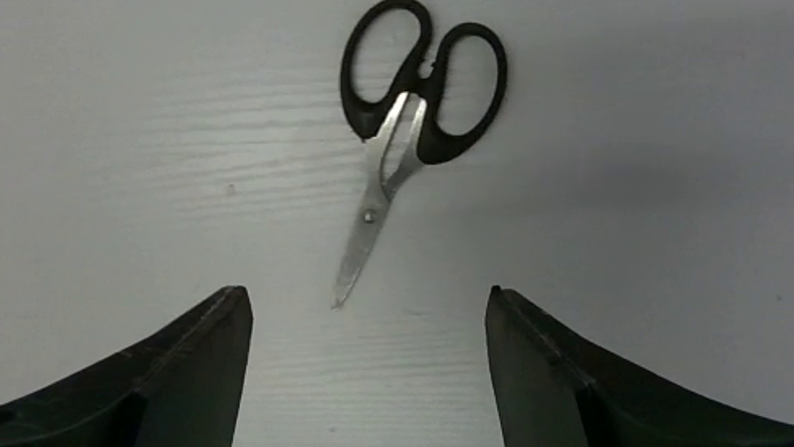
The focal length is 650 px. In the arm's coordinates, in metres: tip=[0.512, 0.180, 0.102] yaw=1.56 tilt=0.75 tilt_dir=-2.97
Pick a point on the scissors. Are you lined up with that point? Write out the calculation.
Scissors: at (432, 146)
Where the gripper would land if lowered vertically: (410, 239)
Error right in the picture ≈ 0.009 m
Error up in the picture ≈ 0.035 m
Picture right, in the arm's axes = (cos(yaw), sin(yaw)) = (cos(1.56), sin(1.56)) = (0.011, 1.000)
Picture up, in the arm's axes = (-sin(yaw), cos(yaw)) = (-1.000, 0.011)
Move = error right × picture right + error up × picture up = 0.009 × (0.011, 1.000) + 0.035 × (-1.000, 0.011) = (-0.035, 0.009) m
Target = tip + move = (0.512, 0.180) + (-0.035, 0.009) = (0.477, 0.189) m
Distance to move = √((-0.035)² + 0.009²) = 0.036 m
Lined up (within 0.02 m)? 0.036 ≥ 0.02, so no
